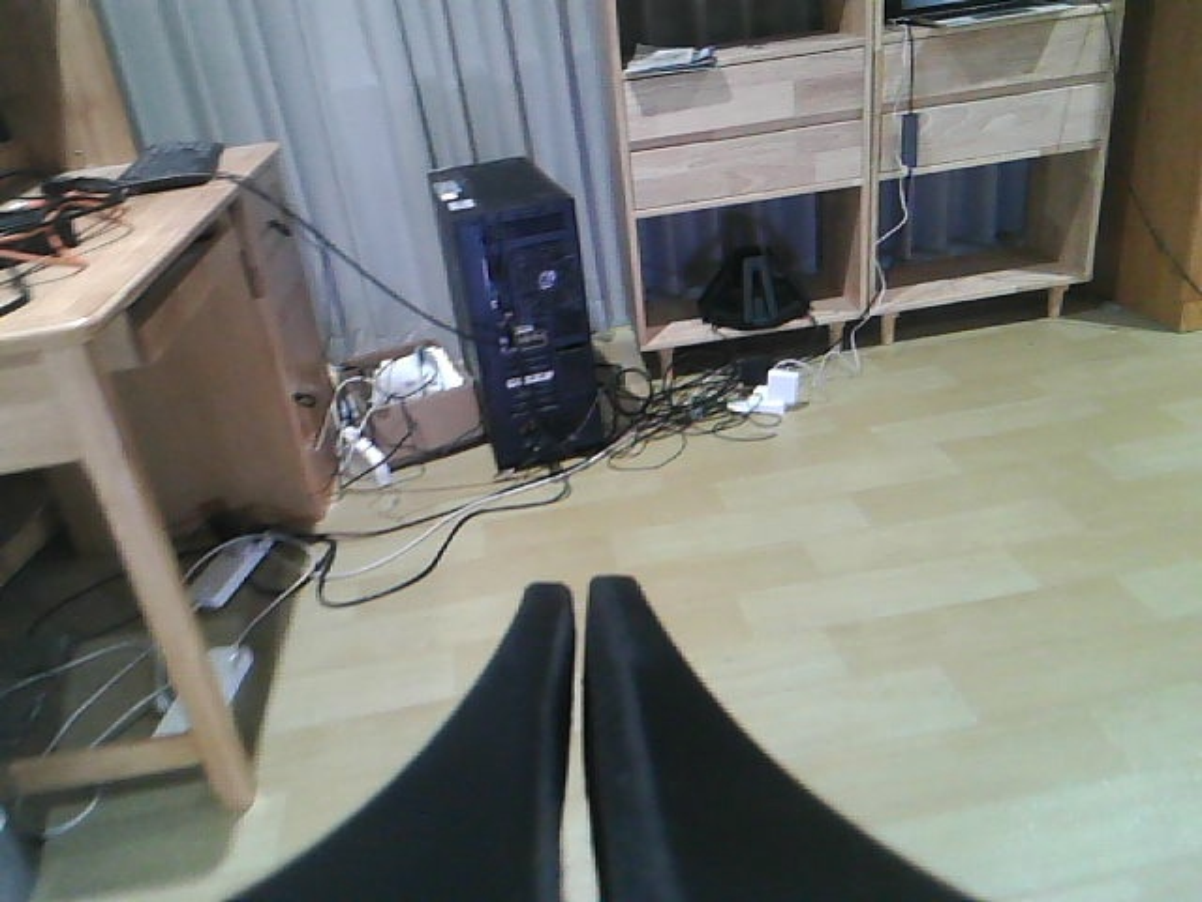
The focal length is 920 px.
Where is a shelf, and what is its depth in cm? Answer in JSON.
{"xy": [752, 170], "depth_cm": 218.1}
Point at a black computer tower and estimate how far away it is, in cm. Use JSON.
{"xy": [519, 309], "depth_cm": 192.5}
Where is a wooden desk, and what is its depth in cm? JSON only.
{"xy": [115, 284], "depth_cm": 112.2}
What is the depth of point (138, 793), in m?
1.37
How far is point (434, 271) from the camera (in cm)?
257.4
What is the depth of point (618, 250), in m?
2.64
